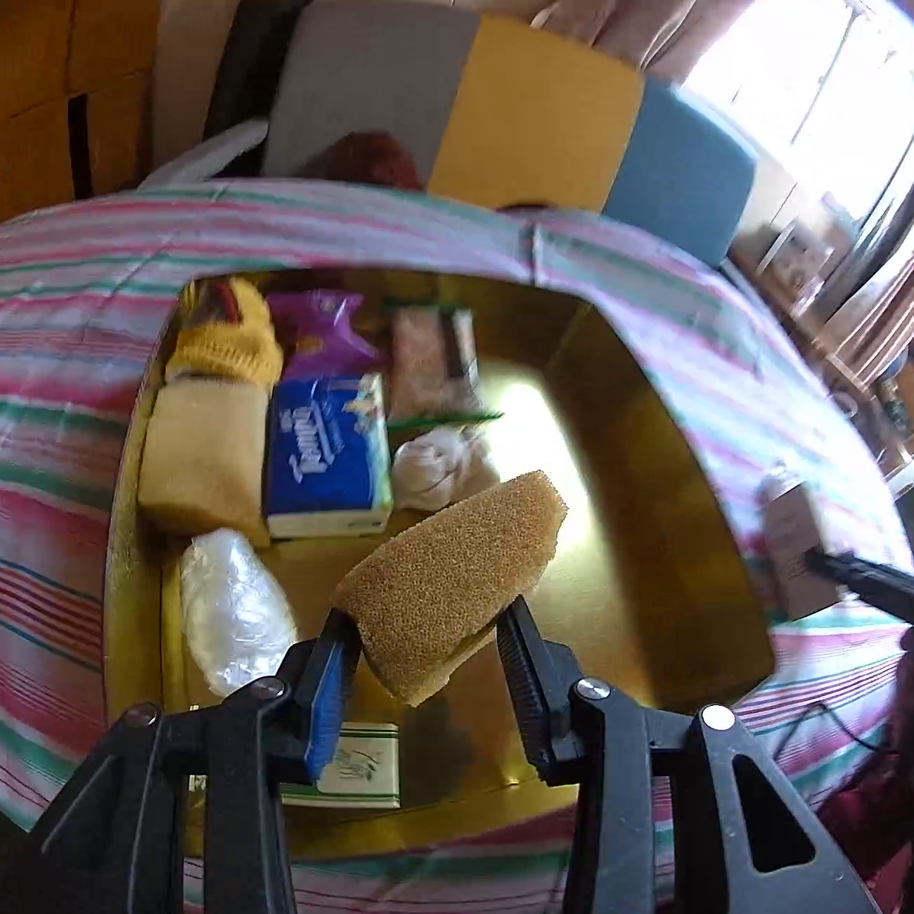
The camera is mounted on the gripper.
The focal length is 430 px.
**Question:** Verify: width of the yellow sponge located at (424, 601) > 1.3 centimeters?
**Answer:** yes

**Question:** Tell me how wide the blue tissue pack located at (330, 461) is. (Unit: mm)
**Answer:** Maybe 52 millimeters.

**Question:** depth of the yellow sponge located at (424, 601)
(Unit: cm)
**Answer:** 9.8 centimeters.

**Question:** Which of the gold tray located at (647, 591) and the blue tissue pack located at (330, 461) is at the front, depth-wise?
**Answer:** It looks like the blue tissue pack is nearer.

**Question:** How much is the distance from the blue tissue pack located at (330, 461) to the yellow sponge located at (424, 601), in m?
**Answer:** Somewhere around 0.097 meters.

